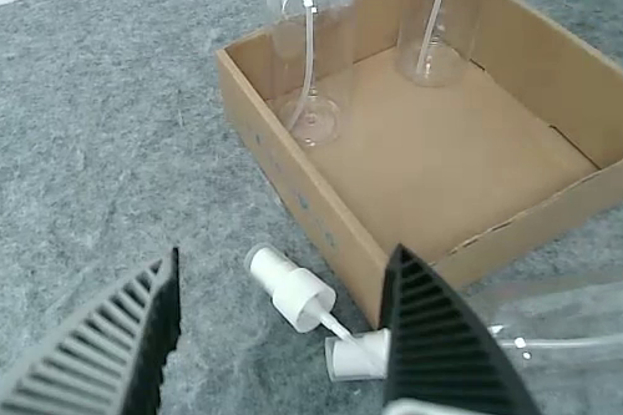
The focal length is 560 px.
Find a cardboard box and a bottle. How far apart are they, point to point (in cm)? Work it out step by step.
Cardboard box: at (471, 171), depth ≈ 32.0 cm
Bottle: at (451, 11), depth ≈ 32.1 cm
Offset across the image ≈ 9.1 cm
Depth offset = 32.1 - 32.0 = 0.1 cm
Straight-line distance = √(offset across the image² + depth offset²) = √(9.1² + 0.1²) = 9.1 cm
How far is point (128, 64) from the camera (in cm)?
40.1
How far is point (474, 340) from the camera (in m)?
0.093
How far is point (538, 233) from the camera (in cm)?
26.2
